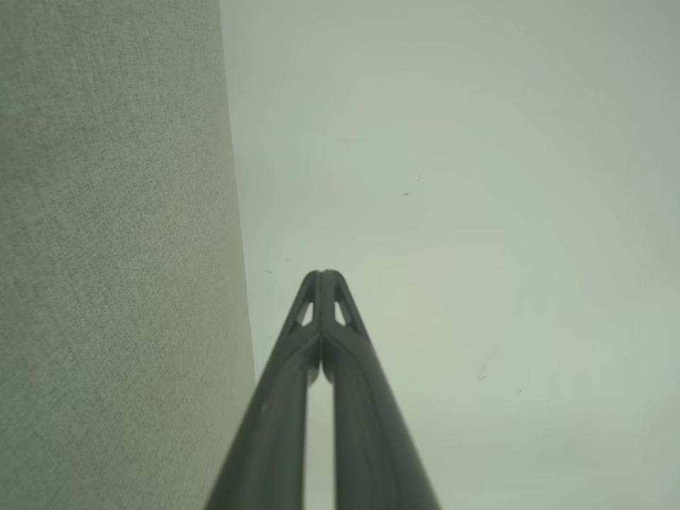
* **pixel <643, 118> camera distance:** 20 inches.
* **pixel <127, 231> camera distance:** 7 inches.
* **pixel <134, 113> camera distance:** 6 inches.
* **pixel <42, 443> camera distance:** 5 inches.
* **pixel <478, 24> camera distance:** 18 inches.
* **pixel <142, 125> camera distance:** 7 inches.
